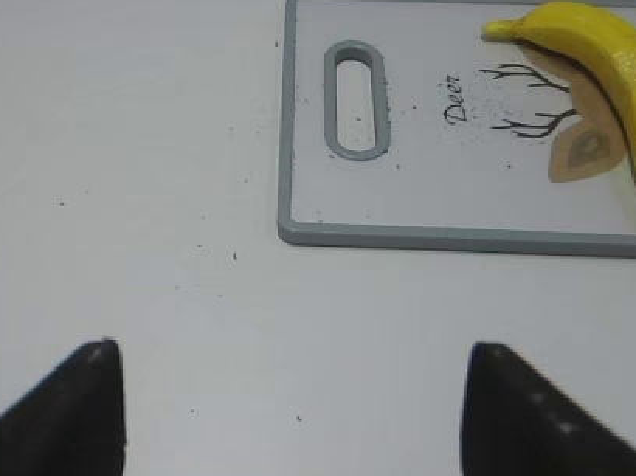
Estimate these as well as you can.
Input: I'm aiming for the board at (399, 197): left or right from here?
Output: right
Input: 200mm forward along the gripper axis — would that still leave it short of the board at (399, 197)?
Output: yes
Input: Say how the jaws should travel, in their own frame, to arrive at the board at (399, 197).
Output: right: 66mm / down: 82mm / forward: 311mm
